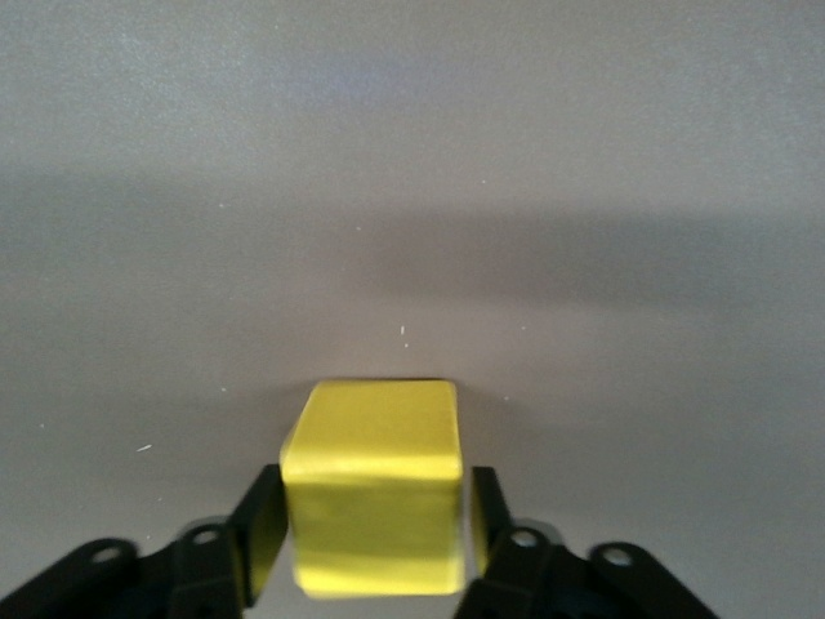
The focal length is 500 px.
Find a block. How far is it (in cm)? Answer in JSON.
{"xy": [373, 497], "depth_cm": 13.7}
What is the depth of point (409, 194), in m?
0.16
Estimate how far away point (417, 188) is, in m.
0.16
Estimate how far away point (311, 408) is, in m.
0.16
